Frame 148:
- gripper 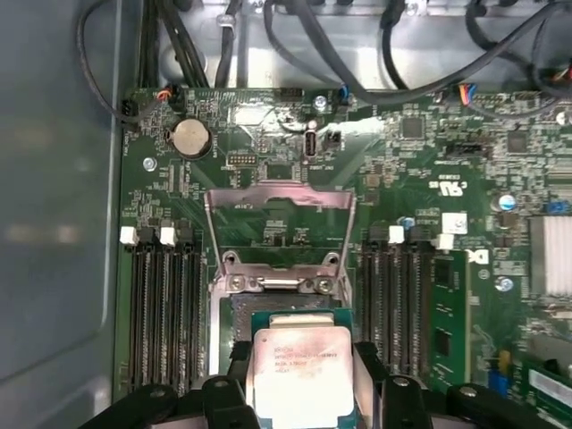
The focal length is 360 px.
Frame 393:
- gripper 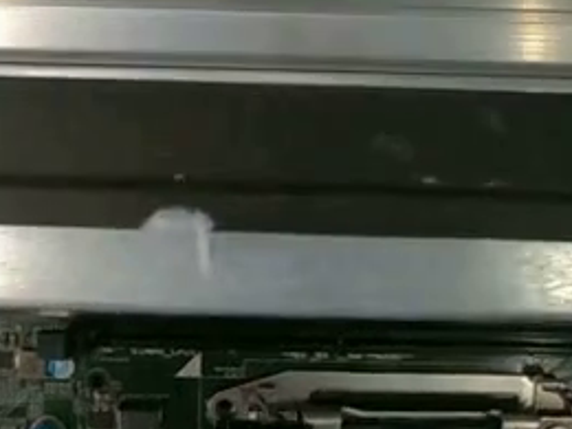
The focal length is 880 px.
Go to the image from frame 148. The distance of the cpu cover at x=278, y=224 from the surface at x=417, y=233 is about 0.072 metres.
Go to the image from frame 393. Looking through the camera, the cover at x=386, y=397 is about 0.226 metres away.
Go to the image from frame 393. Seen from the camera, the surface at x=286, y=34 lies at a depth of 0.246 metres.
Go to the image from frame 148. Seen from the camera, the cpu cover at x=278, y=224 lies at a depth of 0.195 metres.
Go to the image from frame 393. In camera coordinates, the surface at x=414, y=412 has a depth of 0.226 metres.
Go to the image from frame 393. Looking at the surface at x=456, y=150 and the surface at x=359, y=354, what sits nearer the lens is the surface at x=456, y=150.
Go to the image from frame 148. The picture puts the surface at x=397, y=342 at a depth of 0.187 metres.
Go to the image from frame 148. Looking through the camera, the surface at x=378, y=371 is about 0.123 metres away.
